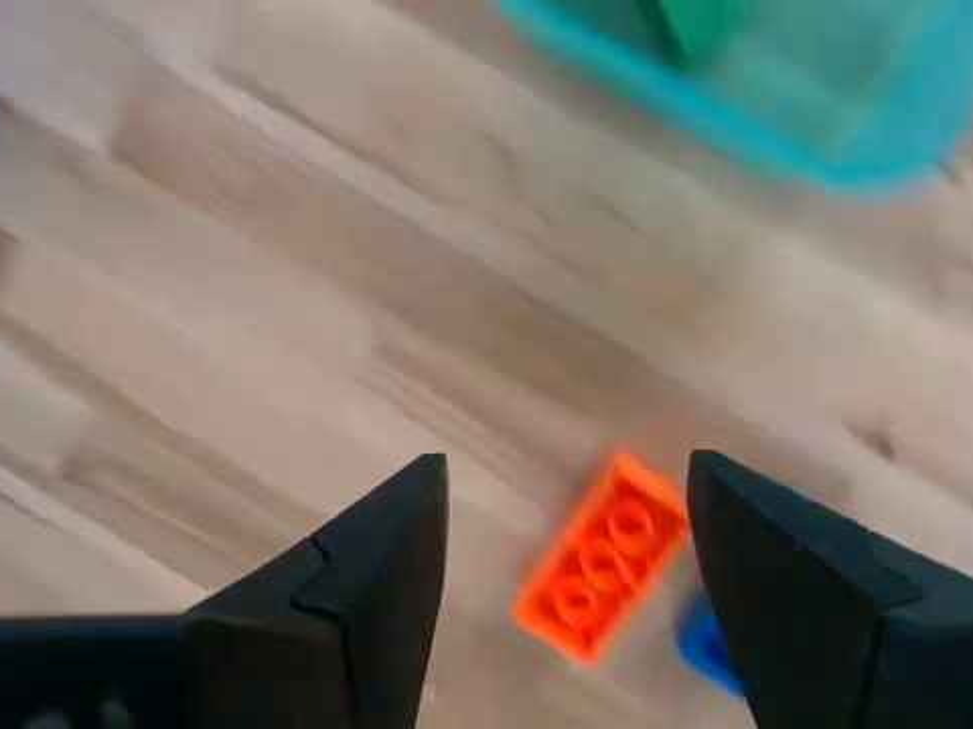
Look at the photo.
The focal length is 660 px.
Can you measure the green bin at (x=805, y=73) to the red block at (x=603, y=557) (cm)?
16.8
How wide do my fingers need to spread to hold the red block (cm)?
3.4
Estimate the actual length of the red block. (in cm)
6.8
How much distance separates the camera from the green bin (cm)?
20.6
